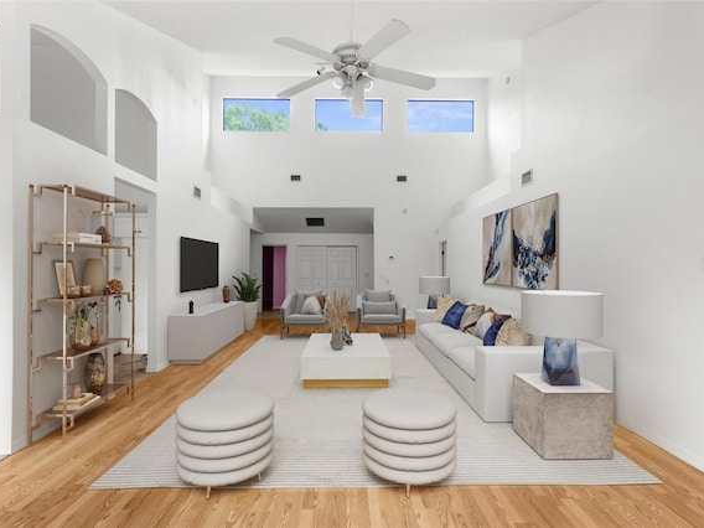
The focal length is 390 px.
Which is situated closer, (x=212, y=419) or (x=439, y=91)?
(x=212, y=419)

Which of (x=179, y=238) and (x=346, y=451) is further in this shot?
(x=179, y=238)

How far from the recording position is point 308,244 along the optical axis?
11539mm

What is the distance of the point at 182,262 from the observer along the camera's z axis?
19.1 ft

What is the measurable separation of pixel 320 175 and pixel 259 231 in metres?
2.50

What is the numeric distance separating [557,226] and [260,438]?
150 inches

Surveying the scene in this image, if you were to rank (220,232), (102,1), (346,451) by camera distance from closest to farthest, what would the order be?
(346,451) < (102,1) < (220,232)

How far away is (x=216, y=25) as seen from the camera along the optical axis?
5.30 metres

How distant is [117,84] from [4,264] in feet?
7.79

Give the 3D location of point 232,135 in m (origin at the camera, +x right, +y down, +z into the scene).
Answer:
(-2.85, -3.05, 9.37)

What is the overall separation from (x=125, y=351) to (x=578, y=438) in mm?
5987

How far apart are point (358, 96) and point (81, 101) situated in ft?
13.5

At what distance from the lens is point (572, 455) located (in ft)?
8.97

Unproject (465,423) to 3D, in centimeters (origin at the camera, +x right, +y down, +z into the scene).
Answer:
(96, 136, 336)

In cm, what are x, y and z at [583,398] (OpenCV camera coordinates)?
(159, 93, 273)

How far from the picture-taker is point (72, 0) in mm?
3591

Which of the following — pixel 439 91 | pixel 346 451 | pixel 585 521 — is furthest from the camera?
pixel 439 91

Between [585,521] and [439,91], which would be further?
[439,91]

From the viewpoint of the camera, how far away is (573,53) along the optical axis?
4219mm

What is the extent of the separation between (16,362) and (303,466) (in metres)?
2.26

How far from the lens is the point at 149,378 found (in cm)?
475

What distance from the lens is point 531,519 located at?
6.93 feet

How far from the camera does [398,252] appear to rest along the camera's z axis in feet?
32.0
